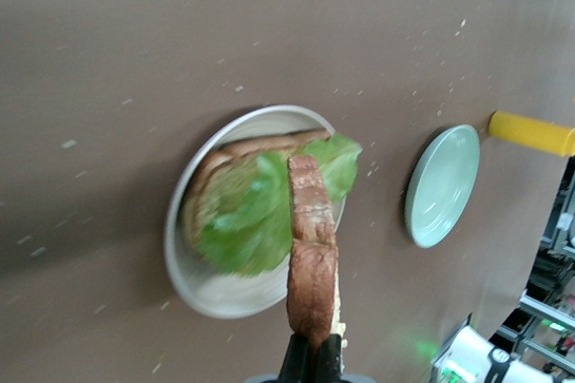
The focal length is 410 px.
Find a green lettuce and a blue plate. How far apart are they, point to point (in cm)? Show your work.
Green lettuce: at (246, 241), depth ≈ 33.0 cm
Blue plate: at (445, 172), depth ≈ 66.5 cm
Offset across the image ≈ 26.0 cm
Depth offset = 66.5 - 33.0 = 33.5 cm
Total distance = √(offset across the image² + depth offset²) = √(26.0² + 33.5²) = 42.4 cm
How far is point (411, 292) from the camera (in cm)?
74.9
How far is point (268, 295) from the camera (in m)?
0.41
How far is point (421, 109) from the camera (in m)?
0.55
